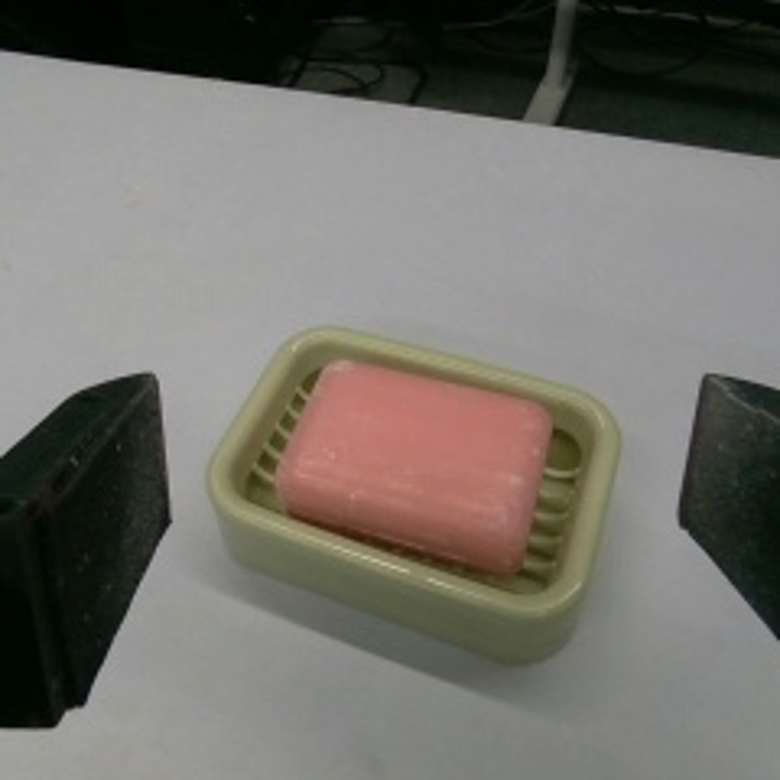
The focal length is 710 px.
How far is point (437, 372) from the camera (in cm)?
24.7
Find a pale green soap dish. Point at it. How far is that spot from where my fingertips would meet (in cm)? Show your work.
Where the fingertips would meet: at (422, 430), depth: about 11.2 cm
Pale green soap dish: at (502, 615), depth: about 19.4 cm
Forward = object depth - fingertip depth = 19.4 - 11.2 = 8.2 cm
Right of the fingertips: about 2.9 cm
Down from the fingertips: about 5.6 cm
Distance = sqrt(forward^2 + right^2 + down^2) = sqrt(8.2^2 + 2.9^2 + 5.6^2) = 10.3 cm
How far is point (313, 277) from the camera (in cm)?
32.3
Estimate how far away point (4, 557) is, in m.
0.065
